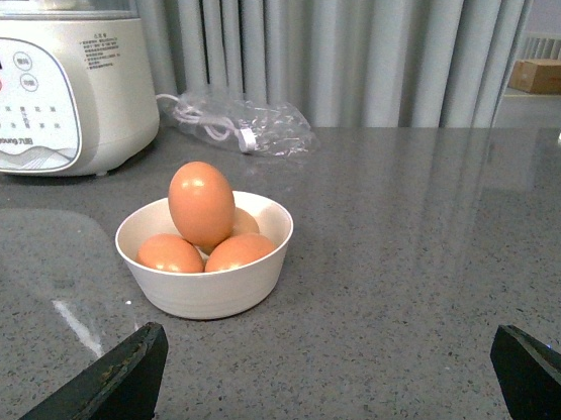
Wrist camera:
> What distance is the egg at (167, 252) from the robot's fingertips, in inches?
6.9
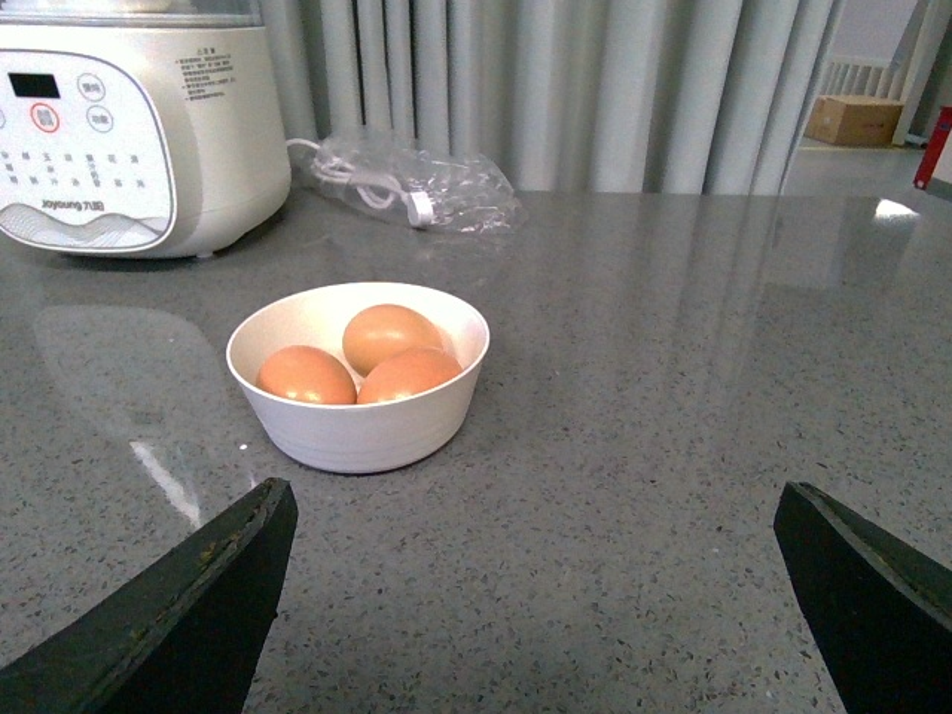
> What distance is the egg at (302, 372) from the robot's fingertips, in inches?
6.9
